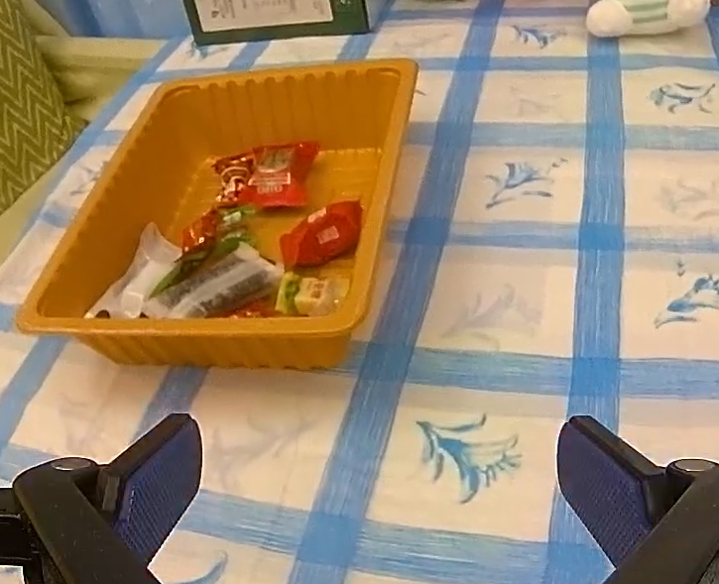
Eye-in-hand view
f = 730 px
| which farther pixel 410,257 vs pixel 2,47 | pixel 2,47 |
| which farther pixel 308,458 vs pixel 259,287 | pixel 259,287 |
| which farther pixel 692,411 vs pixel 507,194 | pixel 507,194 |
